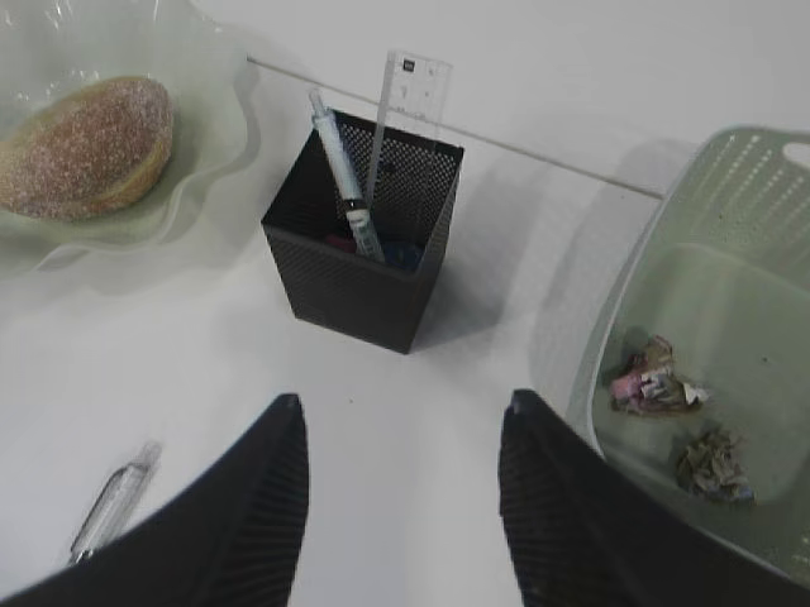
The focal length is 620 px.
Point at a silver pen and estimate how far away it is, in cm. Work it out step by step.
Location: (117, 500)
Edge pixels: (99, 496), (131, 514)
Size in pixels = sqrt((131 - 99)**2 + (514 - 496)**2) = 37 px
Physical size ~ 1.8 cm
Depth = focal length * physical size / size in pixels = 620 * 1.8 / 37 = 30.2 cm
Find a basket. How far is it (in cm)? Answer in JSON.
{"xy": [356, 296], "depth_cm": 30.0}
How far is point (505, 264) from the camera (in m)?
0.380
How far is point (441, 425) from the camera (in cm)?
33.7
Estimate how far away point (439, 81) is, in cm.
27.5
